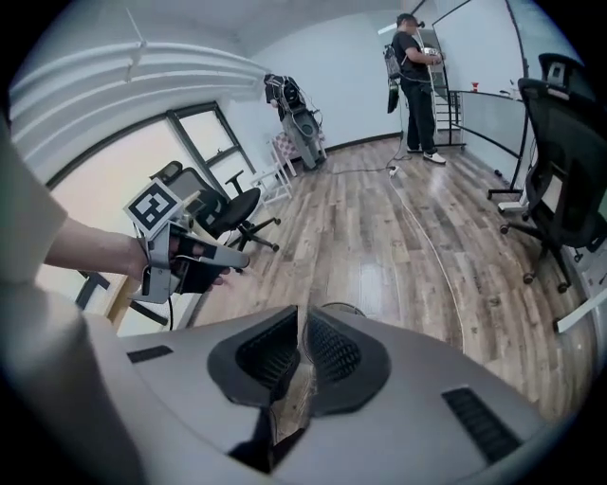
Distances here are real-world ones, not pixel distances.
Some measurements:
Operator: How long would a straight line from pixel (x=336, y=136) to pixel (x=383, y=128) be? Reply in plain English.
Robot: Roughly 100 cm in a straight line.
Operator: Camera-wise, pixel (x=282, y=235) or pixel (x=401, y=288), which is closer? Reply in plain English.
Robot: That's pixel (x=401, y=288).
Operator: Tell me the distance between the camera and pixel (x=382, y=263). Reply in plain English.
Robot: Around 79 cm.
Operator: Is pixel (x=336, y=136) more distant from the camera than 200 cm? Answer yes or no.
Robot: yes
